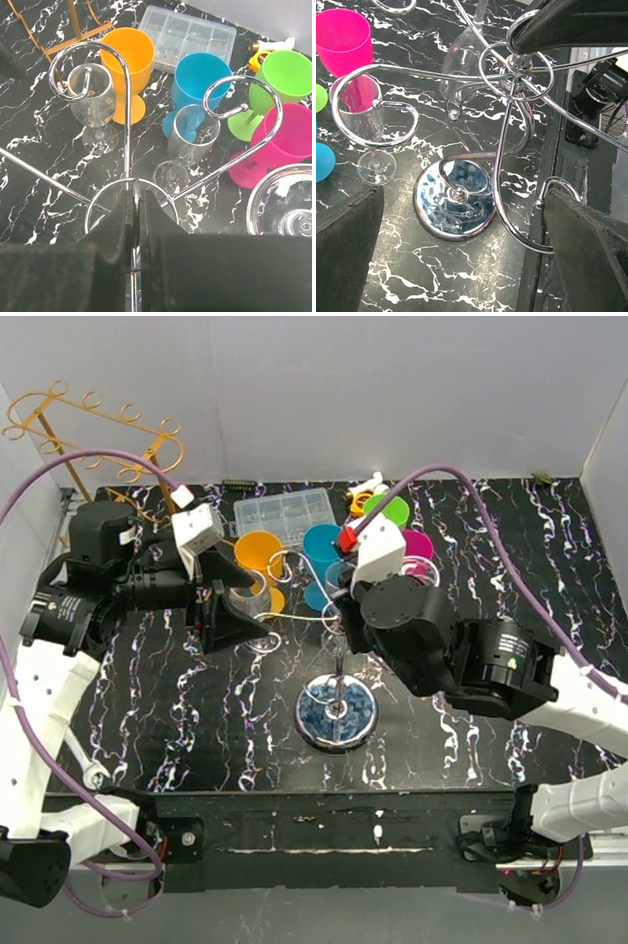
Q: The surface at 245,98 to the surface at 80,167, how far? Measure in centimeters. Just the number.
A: 36.7
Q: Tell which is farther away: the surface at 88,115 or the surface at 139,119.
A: surface at 139,119
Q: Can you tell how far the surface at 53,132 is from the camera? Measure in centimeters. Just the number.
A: 53.1
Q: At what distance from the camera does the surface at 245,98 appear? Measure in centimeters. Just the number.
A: 60.2
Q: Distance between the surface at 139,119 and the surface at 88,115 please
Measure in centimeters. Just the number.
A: 17.4
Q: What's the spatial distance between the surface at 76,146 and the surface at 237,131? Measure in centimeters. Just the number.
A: 31.6
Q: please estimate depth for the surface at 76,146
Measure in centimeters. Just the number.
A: 52.5
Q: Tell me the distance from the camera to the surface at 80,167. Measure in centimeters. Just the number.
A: 51.1
